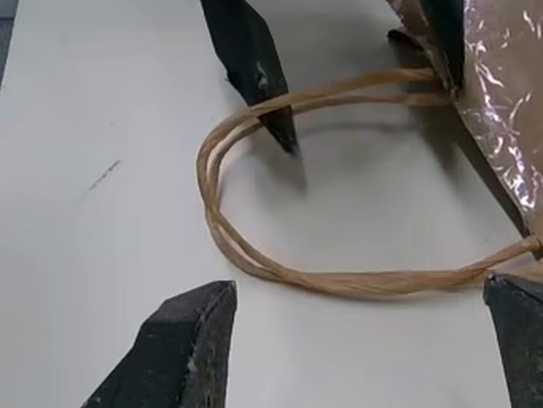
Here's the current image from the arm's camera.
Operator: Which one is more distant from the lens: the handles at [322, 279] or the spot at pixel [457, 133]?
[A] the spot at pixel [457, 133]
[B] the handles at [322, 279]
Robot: [A]
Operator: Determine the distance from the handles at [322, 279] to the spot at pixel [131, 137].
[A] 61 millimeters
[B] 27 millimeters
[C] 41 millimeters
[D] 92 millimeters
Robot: [D]
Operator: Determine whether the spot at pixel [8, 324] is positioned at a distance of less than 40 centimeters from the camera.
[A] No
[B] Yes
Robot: [B]
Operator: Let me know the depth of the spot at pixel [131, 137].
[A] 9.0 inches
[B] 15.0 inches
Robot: [A]
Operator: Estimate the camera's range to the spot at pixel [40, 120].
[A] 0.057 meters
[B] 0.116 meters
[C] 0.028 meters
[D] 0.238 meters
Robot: [D]
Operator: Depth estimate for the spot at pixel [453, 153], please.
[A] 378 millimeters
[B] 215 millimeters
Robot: [B]
